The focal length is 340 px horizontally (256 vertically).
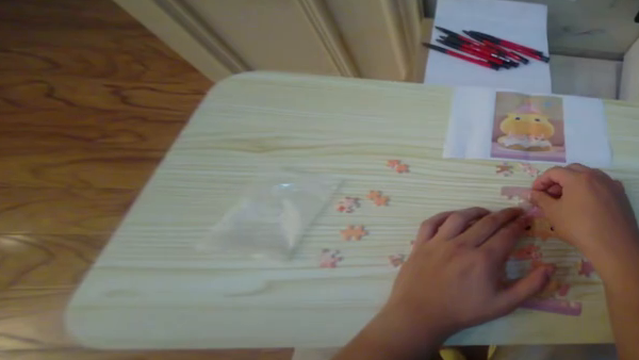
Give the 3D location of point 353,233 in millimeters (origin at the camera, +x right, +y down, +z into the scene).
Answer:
(30, 72, 380)

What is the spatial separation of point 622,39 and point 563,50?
143 millimetres

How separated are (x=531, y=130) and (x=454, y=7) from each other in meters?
0.395

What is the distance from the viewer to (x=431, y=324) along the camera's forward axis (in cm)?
26.6

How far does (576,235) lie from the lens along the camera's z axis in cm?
23.4

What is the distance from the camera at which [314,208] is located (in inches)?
15.91

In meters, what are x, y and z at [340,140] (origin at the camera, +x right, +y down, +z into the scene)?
(0.020, -0.061, 0.436)

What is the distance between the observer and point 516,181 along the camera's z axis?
344mm

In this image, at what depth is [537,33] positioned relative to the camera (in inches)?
19.89

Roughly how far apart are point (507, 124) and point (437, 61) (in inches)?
9.45

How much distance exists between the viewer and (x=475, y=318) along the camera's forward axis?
0.854ft

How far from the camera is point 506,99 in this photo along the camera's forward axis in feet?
1.321

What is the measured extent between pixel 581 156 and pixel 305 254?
331 millimetres

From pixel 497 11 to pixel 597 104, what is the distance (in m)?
0.343

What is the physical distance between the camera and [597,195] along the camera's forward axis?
22.5 centimetres

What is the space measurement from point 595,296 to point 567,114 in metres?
0.299

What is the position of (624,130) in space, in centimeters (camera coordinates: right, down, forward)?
(36.1, -8.7, 32.4)

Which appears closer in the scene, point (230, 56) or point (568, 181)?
point (568, 181)

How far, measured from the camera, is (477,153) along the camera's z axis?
0.373 meters
